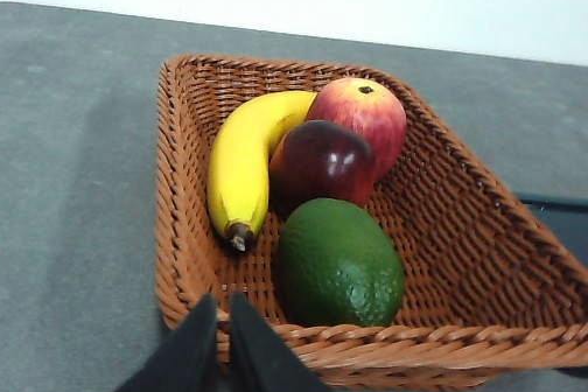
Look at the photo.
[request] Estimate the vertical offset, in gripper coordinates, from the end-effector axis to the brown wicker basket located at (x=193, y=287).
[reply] down by 0.042 m
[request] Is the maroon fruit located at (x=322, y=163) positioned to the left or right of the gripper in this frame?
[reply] right
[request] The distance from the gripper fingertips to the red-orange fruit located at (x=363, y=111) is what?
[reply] around 0.239 m
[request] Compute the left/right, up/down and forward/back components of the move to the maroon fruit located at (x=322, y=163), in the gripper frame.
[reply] right by 0.055 m, down by 0.024 m, forward by 0.177 m
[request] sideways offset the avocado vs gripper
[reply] right by 0.053 m
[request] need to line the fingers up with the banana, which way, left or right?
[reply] right
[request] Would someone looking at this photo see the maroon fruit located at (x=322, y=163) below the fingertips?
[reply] no
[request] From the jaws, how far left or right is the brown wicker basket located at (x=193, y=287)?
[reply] left by 0.013 m
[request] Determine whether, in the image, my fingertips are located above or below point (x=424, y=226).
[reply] below
